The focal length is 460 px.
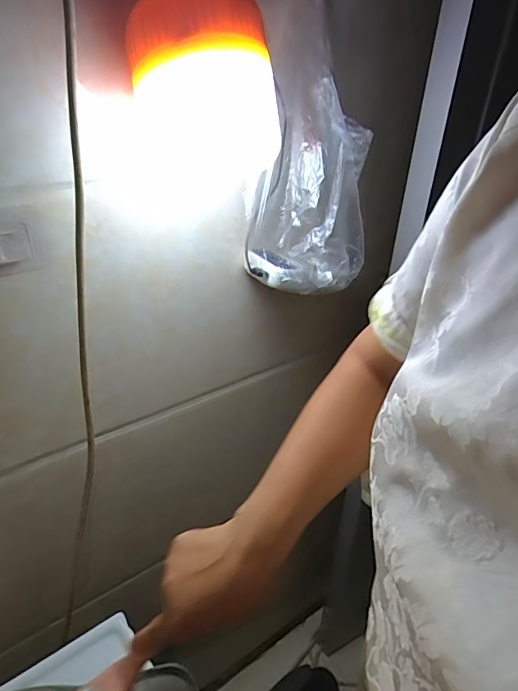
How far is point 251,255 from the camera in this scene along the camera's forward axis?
54.9 centimetres

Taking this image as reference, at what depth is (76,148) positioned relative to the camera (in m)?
0.349

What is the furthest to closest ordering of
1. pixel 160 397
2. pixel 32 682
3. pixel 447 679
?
pixel 160 397, pixel 32 682, pixel 447 679

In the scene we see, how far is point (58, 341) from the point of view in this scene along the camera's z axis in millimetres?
488

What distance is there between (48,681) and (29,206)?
0.458 metres

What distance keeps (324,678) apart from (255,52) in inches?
46.96

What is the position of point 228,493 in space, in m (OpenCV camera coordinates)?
(-0.048, 0.228, 0.701)

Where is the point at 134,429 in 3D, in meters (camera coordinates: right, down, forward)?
(-0.164, 0.110, 0.591)

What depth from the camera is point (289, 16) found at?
0.474m

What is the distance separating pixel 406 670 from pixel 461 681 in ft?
0.184

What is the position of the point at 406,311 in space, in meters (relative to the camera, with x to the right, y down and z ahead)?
(0.102, -0.024, 0.325)

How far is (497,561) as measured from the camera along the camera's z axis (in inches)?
7.54

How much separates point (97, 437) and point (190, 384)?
0.138 meters

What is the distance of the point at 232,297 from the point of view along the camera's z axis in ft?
1.972

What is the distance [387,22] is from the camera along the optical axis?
0.570 metres

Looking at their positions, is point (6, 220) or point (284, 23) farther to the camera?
point (284, 23)

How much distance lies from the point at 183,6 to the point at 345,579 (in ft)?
4.181

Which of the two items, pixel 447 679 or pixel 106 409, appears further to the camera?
pixel 106 409

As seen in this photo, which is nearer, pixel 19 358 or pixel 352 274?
pixel 19 358

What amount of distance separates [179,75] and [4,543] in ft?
1.756

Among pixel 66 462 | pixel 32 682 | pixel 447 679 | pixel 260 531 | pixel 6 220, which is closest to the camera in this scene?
pixel 447 679

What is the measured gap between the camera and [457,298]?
0.250 m

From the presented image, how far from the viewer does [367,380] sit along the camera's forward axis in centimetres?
38.7
